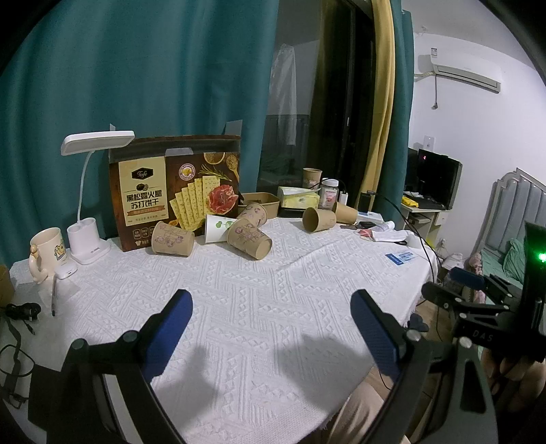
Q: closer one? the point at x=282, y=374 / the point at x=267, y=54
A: the point at x=282, y=374
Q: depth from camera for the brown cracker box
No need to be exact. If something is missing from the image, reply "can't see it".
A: ~446 mm
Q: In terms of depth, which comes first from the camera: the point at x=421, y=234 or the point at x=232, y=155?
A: the point at x=232, y=155
